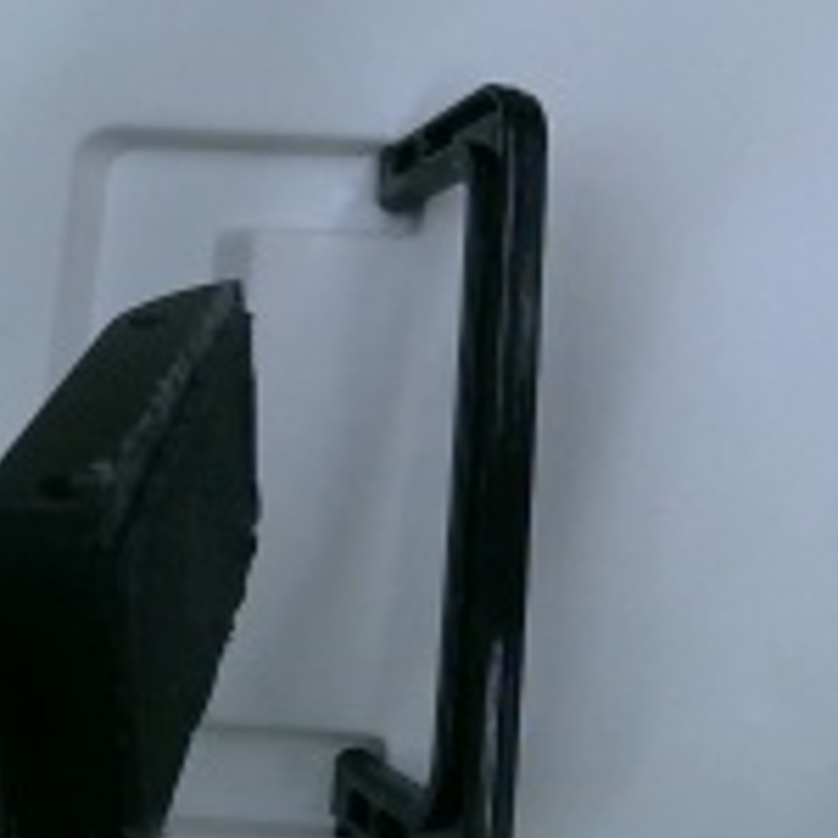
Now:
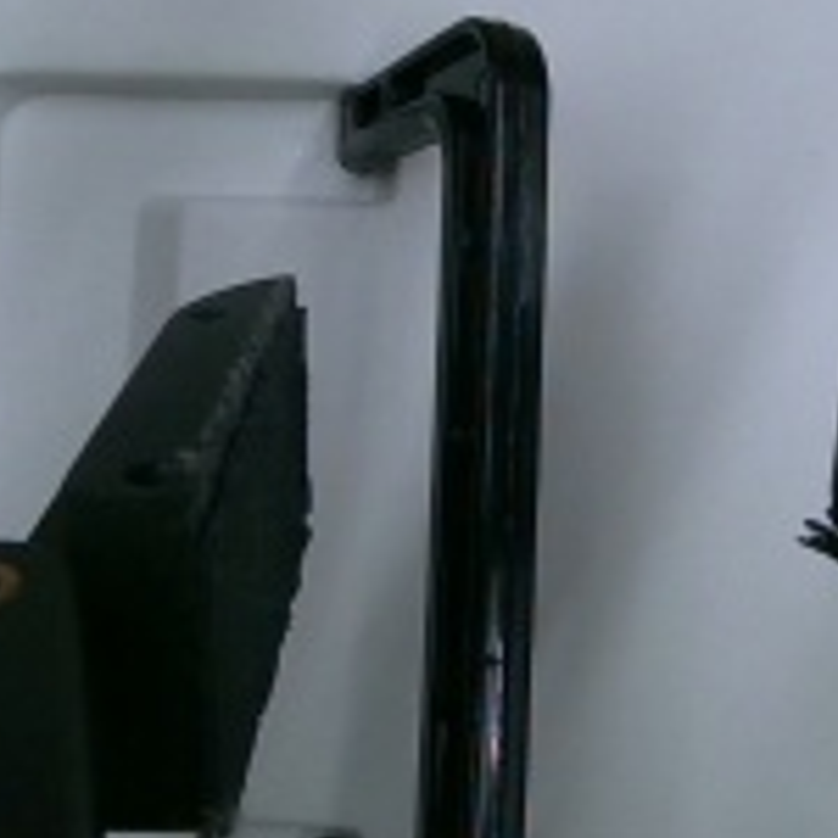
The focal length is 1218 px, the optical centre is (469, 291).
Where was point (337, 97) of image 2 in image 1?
[378, 153]
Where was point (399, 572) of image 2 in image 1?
[419, 528]
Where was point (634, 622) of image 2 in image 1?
[607, 570]
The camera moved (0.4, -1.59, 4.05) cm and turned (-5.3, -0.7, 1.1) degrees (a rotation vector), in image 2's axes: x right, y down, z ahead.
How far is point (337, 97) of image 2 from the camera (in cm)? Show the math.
In image 1: (378, 153)
Lens distortion: small
With the camera's turn undone = (378, 153) rotated by (5.3, 0.7, -1.1) degrees = (388, 39)
Parallax in y = 39 - 97 = -58 px
Pixels from centre = 39 - 291 = -252 px
Depth = (focal length * move down - pixels from centre * move ahead) / parallax = (1218 * (-1.59) - (-252) * 4.05) / (-58) = (-1936.62 - (-1020.6)) / (-58) = -916.02 / (-58) = 15.8 cm
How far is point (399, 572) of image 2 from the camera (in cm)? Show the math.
In image 1: (419, 528)
Lens distortion: small
With the camera's turn undone = (419, 528) rotated by (5.3, 0.7, -1.1) degrees = (438, 414)
Parallax in y = 414 - 572 = -158 px
Pixels from centre = 414 - 291 = 123 px
Depth = (focal length * move down - pixels from centre * move ahead) / parallax = (1218 * (-1.59) - 123 * 4.05) / (-158) = (-1936.62 - 498.15) / (-158) = -2434.77 / (-158) = 15.4 cm
